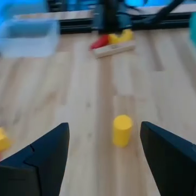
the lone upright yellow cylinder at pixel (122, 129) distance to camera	11 inches
